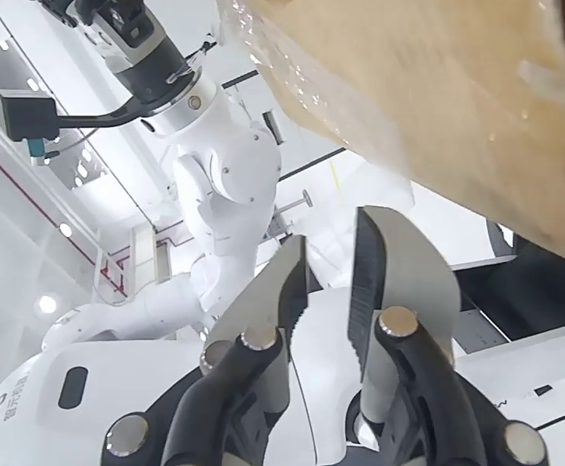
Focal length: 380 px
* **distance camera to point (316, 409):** 46.4 centimeters
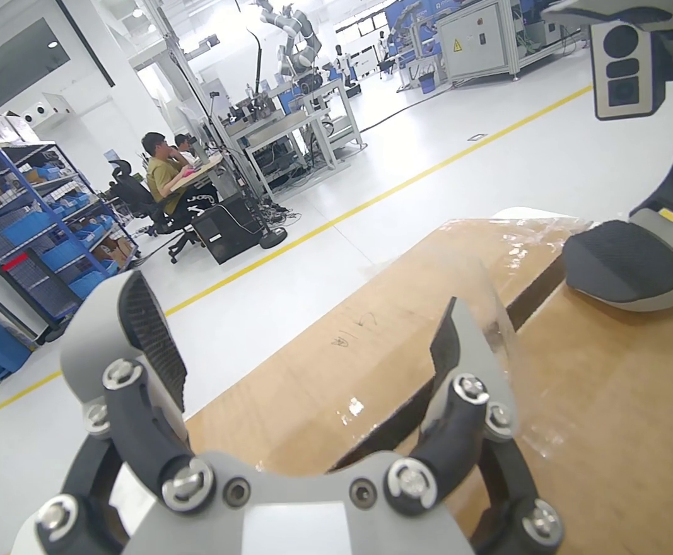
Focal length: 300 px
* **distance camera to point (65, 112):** 412.4 centimeters
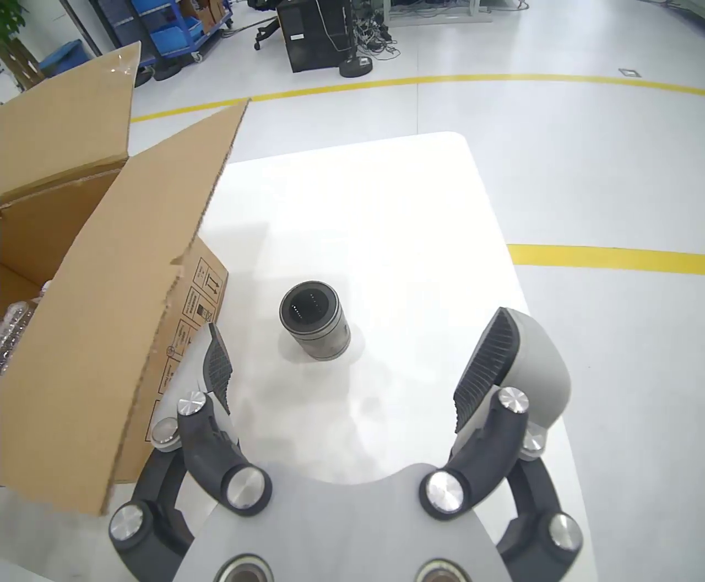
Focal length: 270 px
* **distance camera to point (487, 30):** 205.0 centimeters
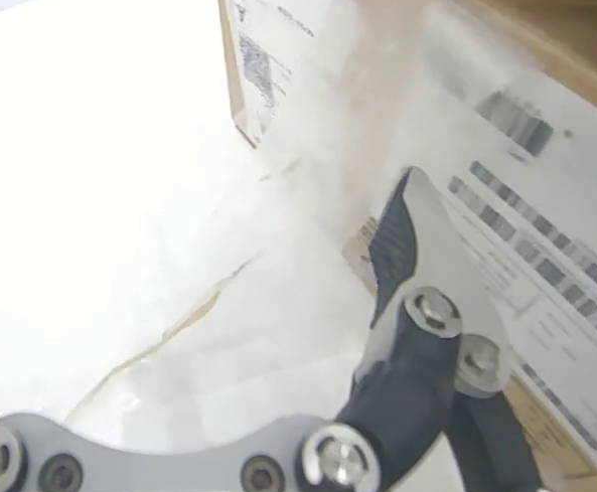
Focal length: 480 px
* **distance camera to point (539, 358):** 16.5 centimeters
